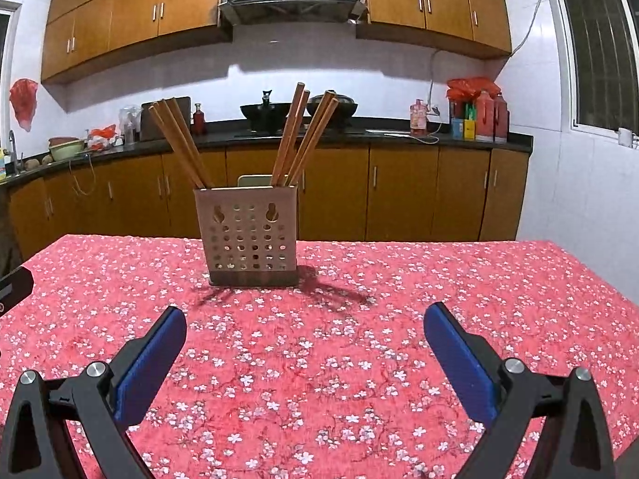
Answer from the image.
| the perforated beige utensil holder width | 5.0 inches |
| distance between the long wooden stick at (155, 108) and the floral red cloth at (315, 393) | 13.2 inches |
